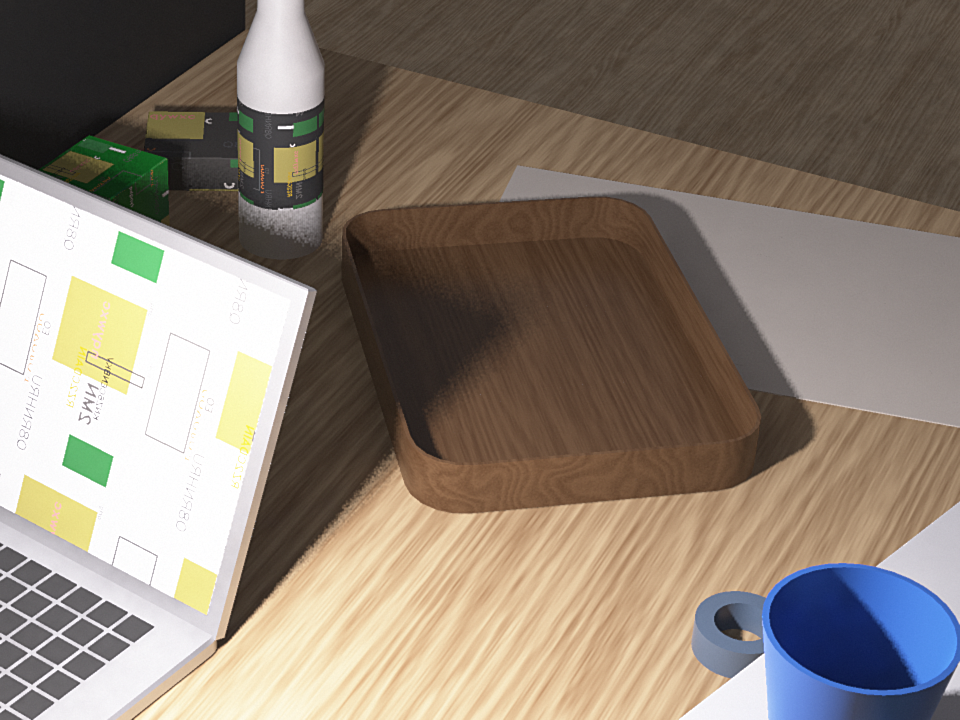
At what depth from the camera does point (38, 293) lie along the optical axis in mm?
1181

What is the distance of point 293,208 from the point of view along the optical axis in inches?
57.94

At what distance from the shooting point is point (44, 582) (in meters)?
1.16

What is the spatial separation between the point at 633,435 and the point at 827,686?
1.443 ft

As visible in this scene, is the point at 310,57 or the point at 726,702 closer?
the point at 726,702

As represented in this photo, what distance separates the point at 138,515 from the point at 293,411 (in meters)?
0.20

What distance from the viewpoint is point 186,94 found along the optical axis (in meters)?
1.70

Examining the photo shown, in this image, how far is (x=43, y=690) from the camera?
3.583ft

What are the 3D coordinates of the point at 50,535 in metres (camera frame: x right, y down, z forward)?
(-0.243, 0.099, 1.190)

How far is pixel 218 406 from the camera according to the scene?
3.683 ft

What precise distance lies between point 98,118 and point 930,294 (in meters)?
0.65

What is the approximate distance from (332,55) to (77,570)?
0.71 m

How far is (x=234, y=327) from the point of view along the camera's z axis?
1.11 meters

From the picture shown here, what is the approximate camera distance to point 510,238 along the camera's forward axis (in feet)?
4.99

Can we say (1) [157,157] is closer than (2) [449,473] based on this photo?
No

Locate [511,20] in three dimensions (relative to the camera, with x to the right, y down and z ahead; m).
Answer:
(0.062, -0.667, 4.130)

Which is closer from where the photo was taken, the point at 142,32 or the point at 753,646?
the point at 753,646
